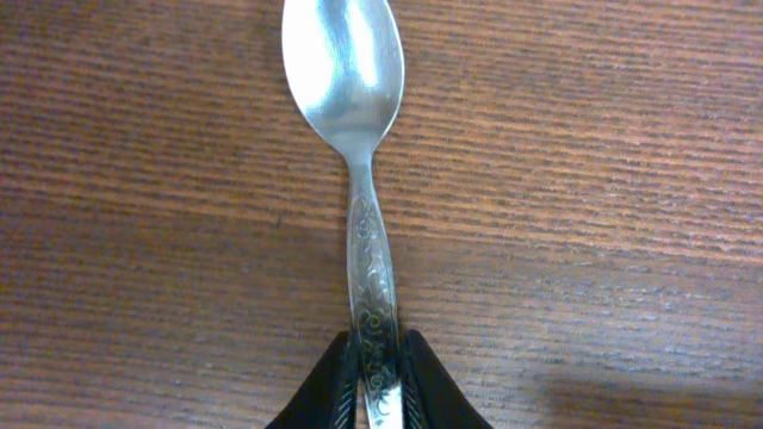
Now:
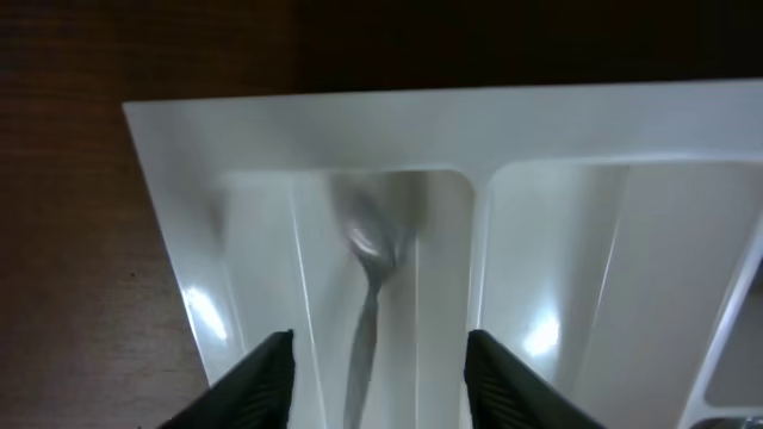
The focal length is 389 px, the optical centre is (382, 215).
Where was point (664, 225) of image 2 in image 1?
out of view
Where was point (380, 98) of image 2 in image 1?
out of view
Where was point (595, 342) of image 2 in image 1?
out of view
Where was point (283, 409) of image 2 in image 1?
on the gripper
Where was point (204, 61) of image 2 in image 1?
out of view
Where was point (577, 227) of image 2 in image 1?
out of view
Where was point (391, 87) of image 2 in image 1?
out of view
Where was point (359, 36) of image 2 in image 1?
out of view
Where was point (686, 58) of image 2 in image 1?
out of view
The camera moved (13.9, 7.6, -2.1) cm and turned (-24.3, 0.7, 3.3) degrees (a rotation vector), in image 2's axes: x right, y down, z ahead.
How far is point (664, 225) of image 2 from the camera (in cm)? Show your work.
In image 1: out of view, so can't triangulate
Estimated depth ≈ 14.0 cm
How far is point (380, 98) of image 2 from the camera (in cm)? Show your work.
In image 1: out of view, so can't triangulate
Estimated depth ≈ 9.5 cm
